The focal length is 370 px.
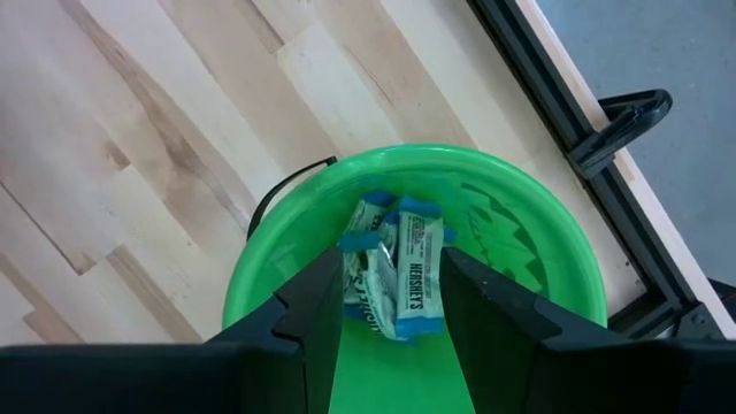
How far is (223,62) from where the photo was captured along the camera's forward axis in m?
0.27

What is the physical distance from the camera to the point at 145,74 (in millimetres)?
270

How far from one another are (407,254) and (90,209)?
239 mm

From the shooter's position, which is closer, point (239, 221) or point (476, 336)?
point (476, 336)

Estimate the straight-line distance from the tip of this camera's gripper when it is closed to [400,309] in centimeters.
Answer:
15.1

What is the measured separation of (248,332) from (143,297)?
0.917 feet

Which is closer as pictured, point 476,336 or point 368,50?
point 476,336

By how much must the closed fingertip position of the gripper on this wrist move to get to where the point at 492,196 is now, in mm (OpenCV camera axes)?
(50, -23, 69)

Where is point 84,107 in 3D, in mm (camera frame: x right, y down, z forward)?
(-206, -71, 271)

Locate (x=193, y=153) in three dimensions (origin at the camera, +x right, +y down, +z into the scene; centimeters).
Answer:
(-12.8, -3.8, 27.8)

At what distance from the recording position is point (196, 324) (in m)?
0.29

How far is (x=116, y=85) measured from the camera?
270 millimetres

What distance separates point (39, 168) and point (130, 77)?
97 millimetres

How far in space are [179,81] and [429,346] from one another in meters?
0.26

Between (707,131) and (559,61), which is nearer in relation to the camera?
(559,61)

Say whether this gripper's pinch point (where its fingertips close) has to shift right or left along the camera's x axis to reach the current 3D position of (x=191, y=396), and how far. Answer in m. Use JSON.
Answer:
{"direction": "left", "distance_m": 0.027}

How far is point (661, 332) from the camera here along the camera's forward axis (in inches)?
11.38

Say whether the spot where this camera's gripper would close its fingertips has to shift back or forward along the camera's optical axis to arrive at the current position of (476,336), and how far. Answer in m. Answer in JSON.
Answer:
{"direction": "back", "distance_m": 0.029}

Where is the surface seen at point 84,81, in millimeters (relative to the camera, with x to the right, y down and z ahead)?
(-204, -90, 269)

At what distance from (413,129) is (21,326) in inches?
13.32

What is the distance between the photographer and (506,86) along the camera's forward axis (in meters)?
0.28

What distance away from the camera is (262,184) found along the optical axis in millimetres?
282

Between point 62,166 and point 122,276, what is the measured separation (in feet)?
0.30

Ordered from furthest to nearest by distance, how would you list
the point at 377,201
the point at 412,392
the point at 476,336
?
the point at 377,201, the point at 412,392, the point at 476,336

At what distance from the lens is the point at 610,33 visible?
108.9 centimetres

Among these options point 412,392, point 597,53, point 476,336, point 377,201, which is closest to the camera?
point 476,336

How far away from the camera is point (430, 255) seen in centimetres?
25.7
